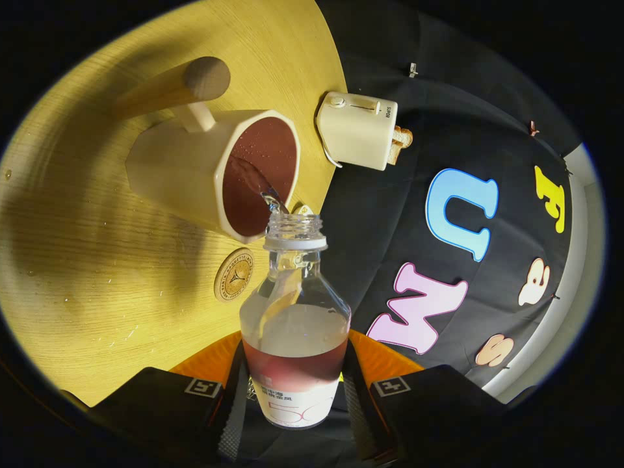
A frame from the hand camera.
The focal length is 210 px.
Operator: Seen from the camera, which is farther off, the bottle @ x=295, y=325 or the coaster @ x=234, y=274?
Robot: coaster
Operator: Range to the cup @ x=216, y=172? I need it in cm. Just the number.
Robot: 6.7
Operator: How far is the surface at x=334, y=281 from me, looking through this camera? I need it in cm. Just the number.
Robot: 68.6
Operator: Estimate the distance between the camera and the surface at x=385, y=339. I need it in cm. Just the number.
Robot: 64.2
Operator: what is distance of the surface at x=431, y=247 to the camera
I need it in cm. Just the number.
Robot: 62.8
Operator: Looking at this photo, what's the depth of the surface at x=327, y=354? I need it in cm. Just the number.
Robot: 9.2
